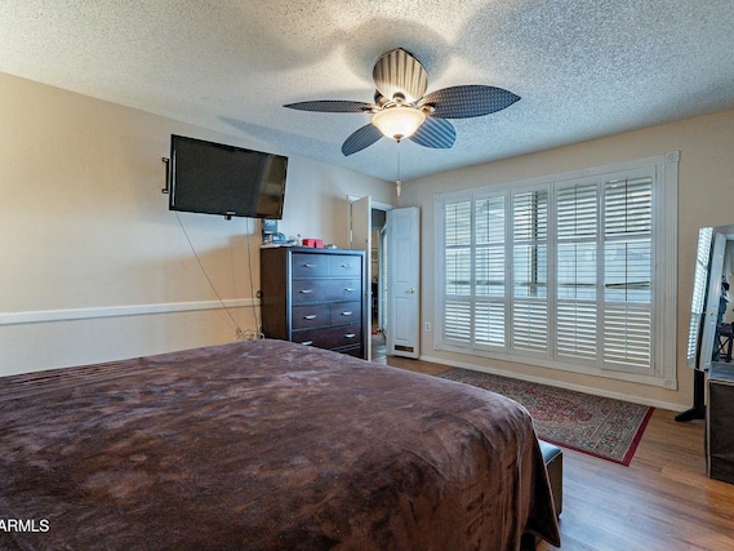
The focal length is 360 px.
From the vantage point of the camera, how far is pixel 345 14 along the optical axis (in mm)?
1769

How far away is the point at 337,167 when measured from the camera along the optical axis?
14.4 feet

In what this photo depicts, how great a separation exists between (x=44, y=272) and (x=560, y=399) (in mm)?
4294

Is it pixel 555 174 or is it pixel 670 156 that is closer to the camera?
pixel 670 156

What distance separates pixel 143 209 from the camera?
9.52ft

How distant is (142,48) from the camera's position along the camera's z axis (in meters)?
2.08

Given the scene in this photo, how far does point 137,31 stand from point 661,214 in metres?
4.09

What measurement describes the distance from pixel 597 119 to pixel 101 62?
3650 mm

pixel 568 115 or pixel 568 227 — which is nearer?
pixel 568 115

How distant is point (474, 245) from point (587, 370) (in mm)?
1781

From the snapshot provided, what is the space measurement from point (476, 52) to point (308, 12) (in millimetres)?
976

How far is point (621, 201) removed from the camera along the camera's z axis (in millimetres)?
3378

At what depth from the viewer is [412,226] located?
4.93 metres

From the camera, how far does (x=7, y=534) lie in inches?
25.5

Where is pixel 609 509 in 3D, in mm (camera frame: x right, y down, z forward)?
(1235, 1188, 1826)

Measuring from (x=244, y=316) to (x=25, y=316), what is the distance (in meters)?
1.55

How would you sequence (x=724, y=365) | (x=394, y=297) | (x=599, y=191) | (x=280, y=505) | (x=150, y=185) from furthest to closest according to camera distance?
(x=394, y=297) → (x=599, y=191) → (x=150, y=185) → (x=724, y=365) → (x=280, y=505)

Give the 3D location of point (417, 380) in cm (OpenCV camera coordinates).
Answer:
(23, 46, 160)

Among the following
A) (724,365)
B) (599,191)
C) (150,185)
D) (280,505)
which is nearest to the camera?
(280,505)

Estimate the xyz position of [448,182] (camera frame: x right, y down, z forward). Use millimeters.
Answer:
(1050, -1196, 4634)

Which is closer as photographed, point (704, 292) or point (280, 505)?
point (280, 505)

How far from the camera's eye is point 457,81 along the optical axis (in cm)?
241

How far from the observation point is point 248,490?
0.80m
